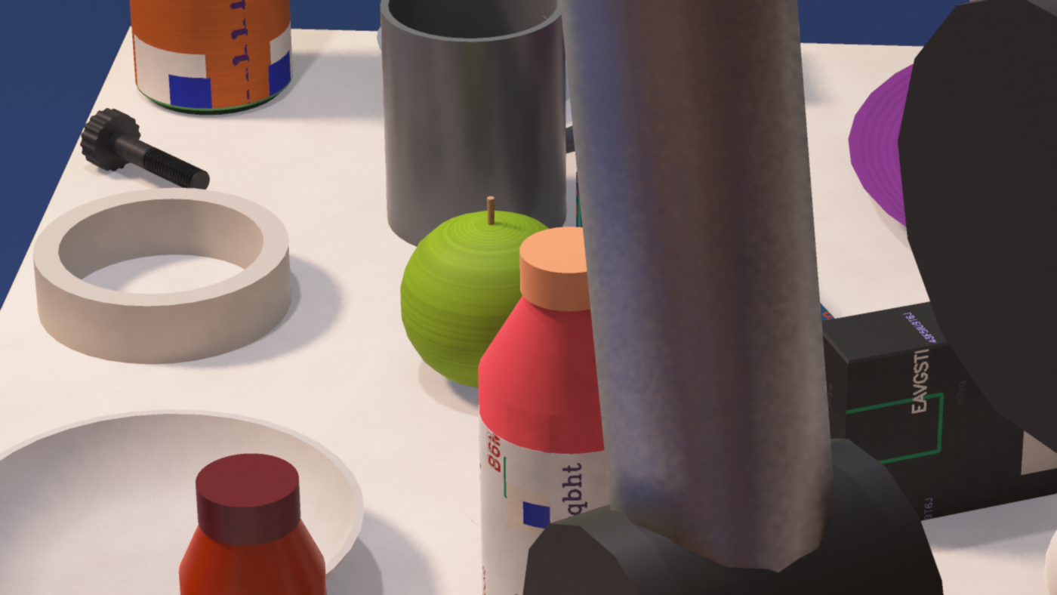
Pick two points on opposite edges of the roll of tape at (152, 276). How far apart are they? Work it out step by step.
Actual size ≈ 9.3 cm
Opposite edges: (35, 282), (289, 270)
Size in the image = √((289 - 35)² + (282 - 270)²) = 254 px
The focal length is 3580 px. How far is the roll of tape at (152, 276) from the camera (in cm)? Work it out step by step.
Depth = focal length × actual size / size in the image = 3580 × 9.3 / 254 = 131.1 cm
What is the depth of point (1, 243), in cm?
284.3
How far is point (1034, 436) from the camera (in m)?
0.549
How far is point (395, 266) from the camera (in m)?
1.362
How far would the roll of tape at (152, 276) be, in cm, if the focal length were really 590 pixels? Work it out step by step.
Depth = focal length × actual size / size in the image = 590 × 9.3 / 254 = 21.6 cm
